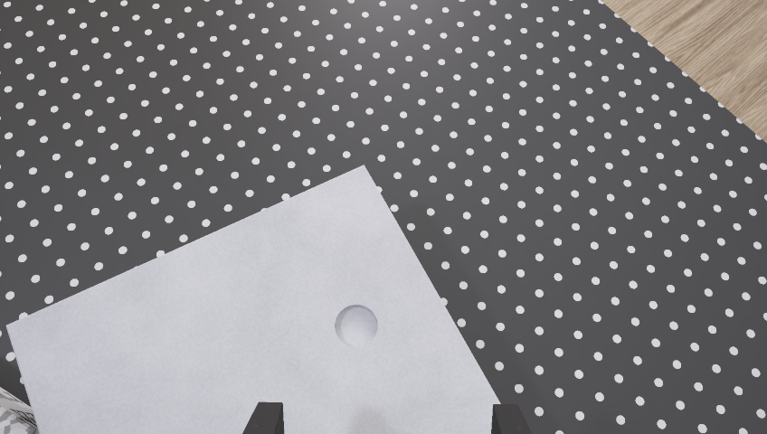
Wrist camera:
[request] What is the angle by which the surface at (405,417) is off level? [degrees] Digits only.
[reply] 0
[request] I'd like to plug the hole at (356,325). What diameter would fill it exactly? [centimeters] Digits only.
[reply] 1.3
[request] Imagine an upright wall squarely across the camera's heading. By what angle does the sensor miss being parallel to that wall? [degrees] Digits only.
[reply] 67
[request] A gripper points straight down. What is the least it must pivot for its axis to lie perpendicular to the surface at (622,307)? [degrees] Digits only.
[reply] 0
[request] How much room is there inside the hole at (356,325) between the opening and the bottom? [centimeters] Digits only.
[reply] 0.3
